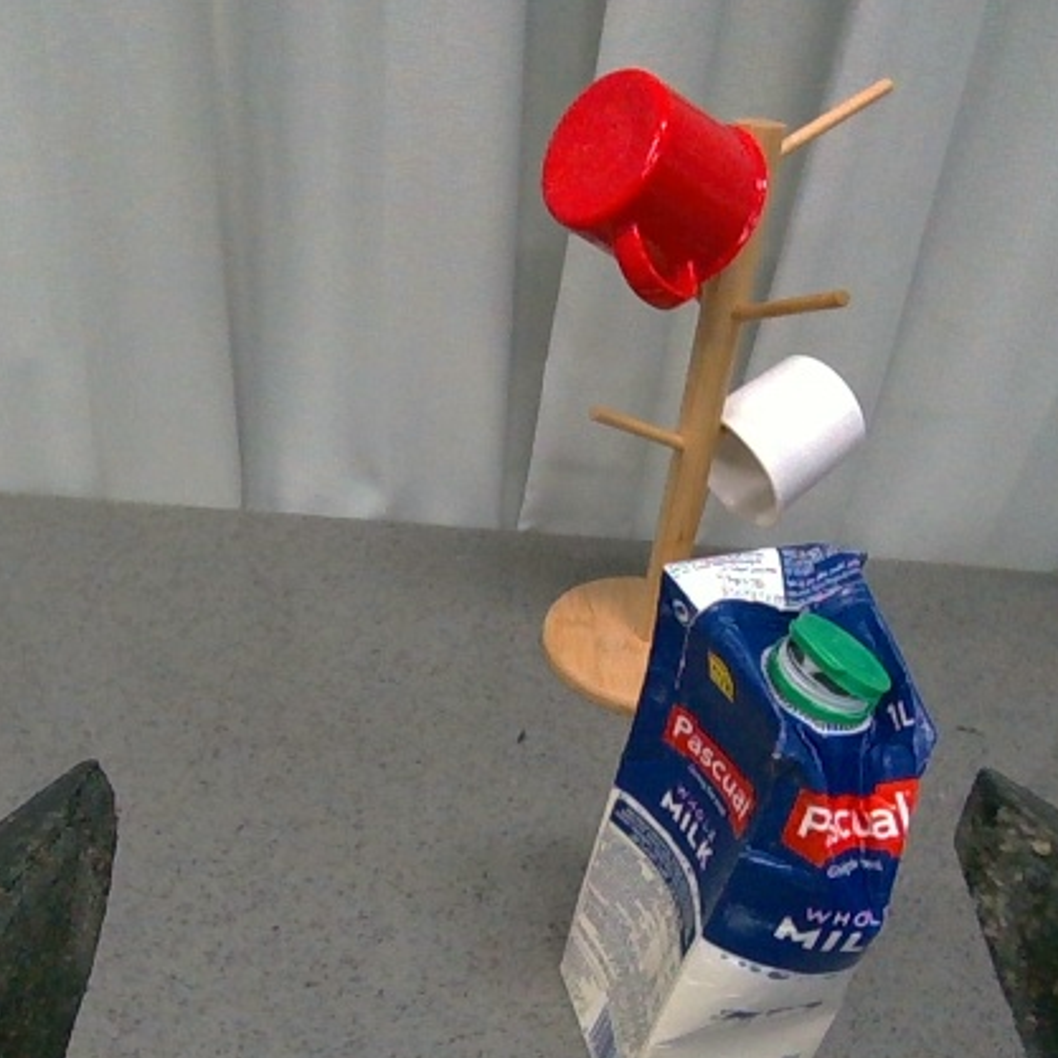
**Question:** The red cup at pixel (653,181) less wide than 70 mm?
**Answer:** No

